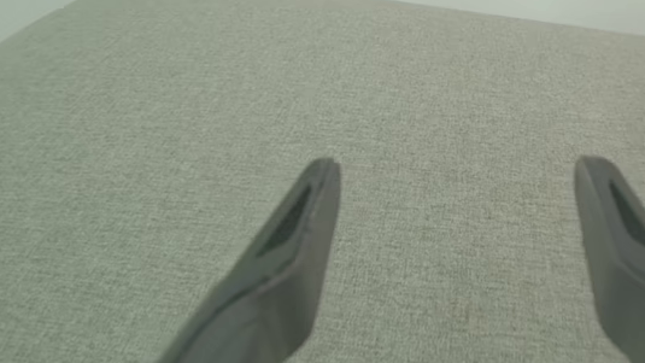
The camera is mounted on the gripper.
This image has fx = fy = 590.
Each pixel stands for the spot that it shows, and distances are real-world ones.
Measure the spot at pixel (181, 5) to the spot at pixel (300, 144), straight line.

I get 22.5 cm.

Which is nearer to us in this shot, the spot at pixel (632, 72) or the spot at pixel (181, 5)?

That's the spot at pixel (632, 72).

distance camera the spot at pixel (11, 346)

Its depth is about 22.9 cm.

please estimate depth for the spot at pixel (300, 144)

About 30.2 cm.

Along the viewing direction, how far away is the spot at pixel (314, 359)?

Its depth is about 21.2 cm.

